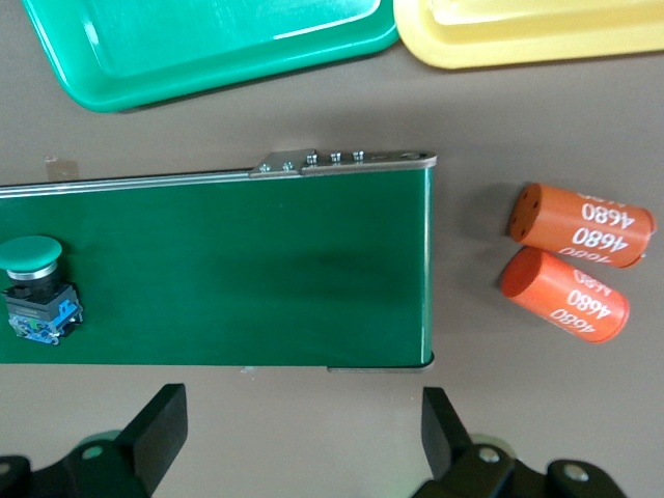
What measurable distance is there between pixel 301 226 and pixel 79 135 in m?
0.215

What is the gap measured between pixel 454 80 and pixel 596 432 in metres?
0.369

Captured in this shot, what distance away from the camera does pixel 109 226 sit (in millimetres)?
279

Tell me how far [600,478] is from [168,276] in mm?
271

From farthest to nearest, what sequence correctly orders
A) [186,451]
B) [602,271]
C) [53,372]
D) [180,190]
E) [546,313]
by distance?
[186,451], [53,372], [602,271], [546,313], [180,190]

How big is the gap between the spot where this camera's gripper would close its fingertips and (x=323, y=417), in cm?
29.7

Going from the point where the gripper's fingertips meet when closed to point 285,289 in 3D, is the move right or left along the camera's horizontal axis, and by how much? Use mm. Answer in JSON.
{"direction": "left", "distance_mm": 24}

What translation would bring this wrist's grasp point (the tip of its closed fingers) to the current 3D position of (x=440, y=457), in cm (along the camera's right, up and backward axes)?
(4.3, -0.4, 4.1)

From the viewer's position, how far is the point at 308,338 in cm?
29.9

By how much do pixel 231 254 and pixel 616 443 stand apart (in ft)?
1.385

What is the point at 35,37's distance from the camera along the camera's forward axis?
0.298 m

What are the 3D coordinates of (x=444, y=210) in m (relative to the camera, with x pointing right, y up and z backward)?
(0.087, 0.032, -0.318)

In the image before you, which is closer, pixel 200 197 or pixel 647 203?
pixel 200 197

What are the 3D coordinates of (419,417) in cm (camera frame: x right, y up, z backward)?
(8.9, -17.5, -41.9)

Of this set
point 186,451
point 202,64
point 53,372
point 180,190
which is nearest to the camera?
point 180,190

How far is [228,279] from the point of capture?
0.285 m

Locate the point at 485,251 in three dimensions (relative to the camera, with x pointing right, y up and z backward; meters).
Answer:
(0.123, -0.001, -0.329)

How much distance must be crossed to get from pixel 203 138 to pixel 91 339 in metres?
0.188

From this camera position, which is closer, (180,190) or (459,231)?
(180,190)

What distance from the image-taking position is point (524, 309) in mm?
348

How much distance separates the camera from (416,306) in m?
0.280

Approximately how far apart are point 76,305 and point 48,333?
0.086 feet

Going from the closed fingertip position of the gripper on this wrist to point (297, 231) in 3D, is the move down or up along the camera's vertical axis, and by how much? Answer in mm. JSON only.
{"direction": "up", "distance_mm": 72}

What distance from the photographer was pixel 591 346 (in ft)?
1.164

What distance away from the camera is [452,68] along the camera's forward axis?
0.273 m

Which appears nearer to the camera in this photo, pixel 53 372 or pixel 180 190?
pixel 180 190

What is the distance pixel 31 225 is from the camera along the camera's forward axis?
28.7cm
